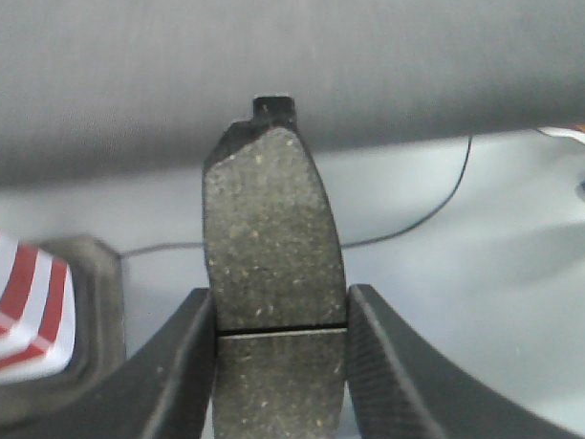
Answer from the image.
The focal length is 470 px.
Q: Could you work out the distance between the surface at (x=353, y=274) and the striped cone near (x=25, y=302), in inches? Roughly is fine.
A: 24
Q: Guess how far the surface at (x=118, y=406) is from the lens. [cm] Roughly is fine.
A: 7
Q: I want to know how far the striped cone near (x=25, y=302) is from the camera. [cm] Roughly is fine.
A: 80
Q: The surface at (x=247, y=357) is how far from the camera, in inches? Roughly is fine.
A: 5
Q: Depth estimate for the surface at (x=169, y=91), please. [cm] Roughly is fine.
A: 39
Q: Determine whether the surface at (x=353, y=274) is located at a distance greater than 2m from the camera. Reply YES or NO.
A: NO
